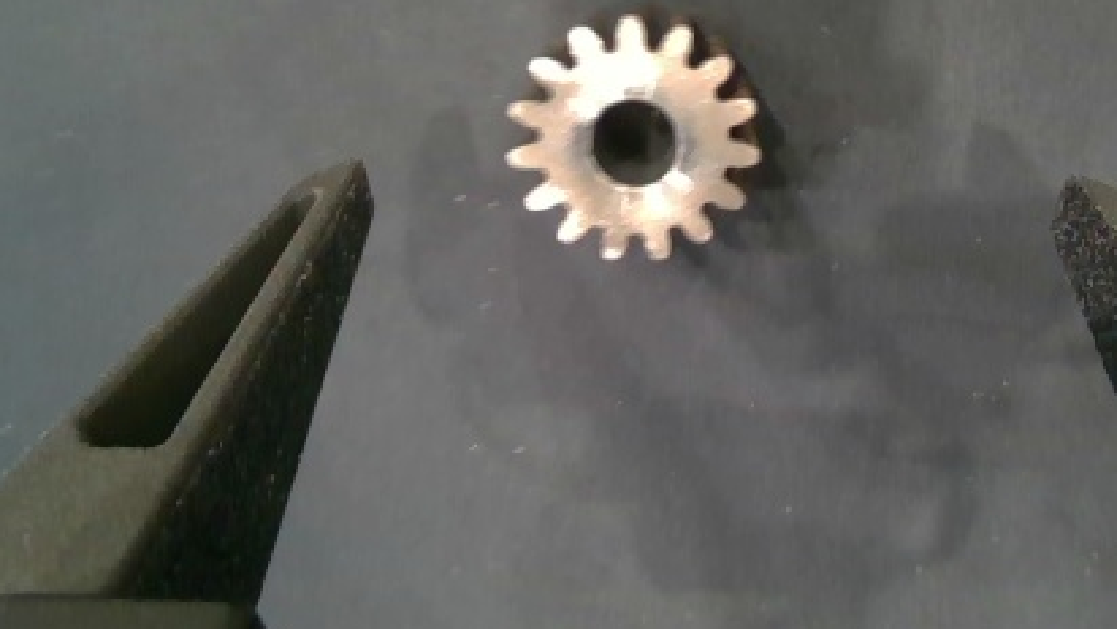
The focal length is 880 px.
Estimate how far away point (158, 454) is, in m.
0.07
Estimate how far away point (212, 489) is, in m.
0.08
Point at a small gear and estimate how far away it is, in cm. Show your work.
Pixel: (635, 150)
Endpoints: (634, 17), (634, 234)
Apparent size = 234 - 17 = 217 px
True size ≈ 3.7 cm
Distance from the camera = focal length * true size / apparent size = 880 * 3.7 / 217 = 15.0 cm
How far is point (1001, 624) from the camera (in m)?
0.21
